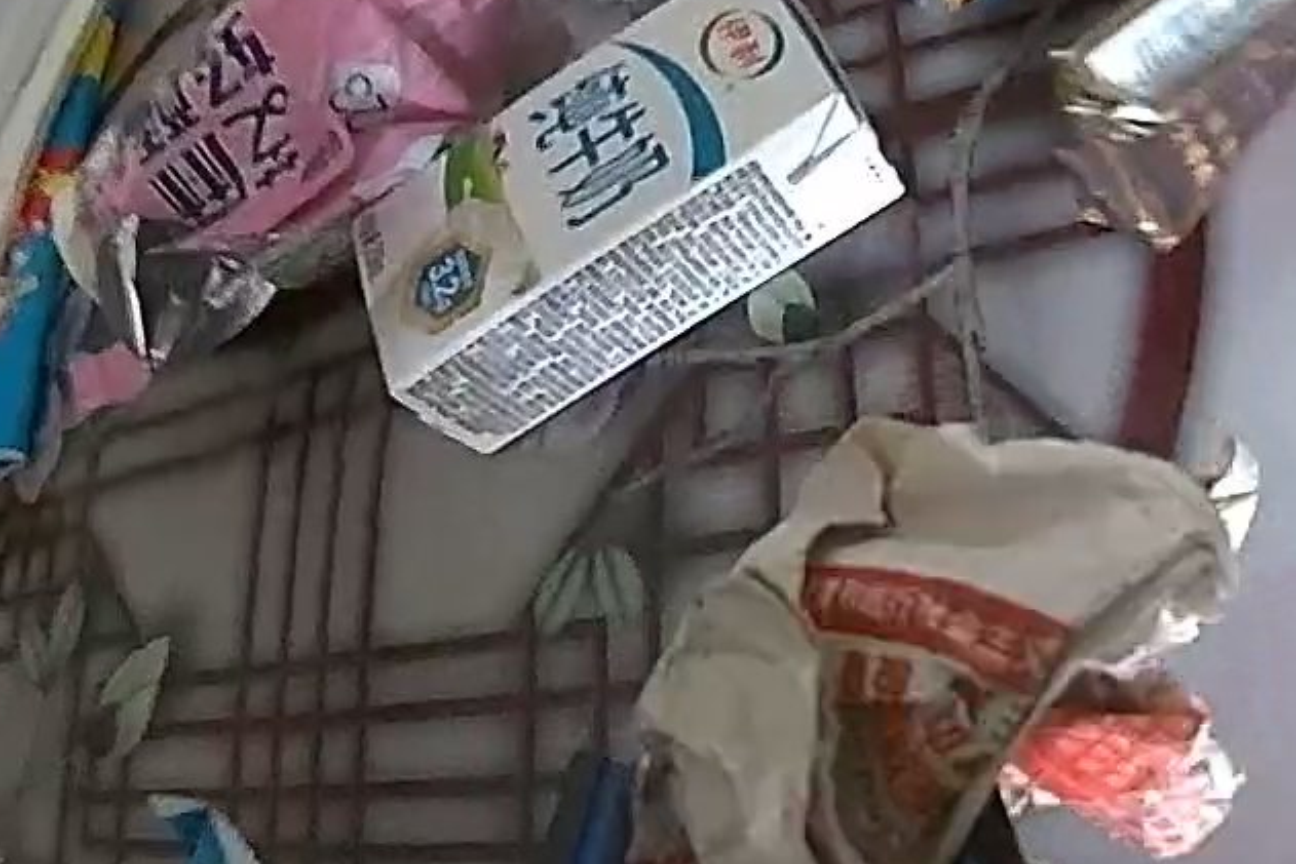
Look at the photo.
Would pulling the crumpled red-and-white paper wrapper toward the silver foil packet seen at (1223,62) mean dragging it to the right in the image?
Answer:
yes
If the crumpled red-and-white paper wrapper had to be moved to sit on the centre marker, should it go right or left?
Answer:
left
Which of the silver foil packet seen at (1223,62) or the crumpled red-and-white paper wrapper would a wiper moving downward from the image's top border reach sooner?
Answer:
the silver foil packet
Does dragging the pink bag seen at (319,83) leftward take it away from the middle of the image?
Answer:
yes
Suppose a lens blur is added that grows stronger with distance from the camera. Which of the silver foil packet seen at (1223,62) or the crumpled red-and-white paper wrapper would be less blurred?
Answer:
the crumpled red-and-white paper wrapper
